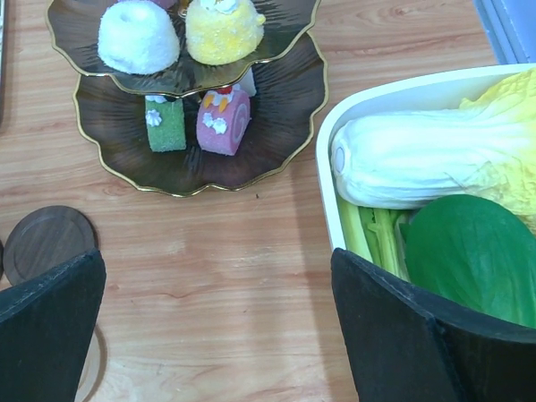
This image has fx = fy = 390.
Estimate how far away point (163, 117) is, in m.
0.35
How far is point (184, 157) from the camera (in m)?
0.38
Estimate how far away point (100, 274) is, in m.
0.15
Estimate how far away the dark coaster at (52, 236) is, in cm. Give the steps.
Physical size ≈ 8.6 cm
Edges: (2, 260), (87, 218)
Size in pixels = √((87 - 2)² + (260 - 218)²) = 95 px
Distance = focal length × physical size / size in pixels = 390 × 8.6 / 95 = 35.3 cm
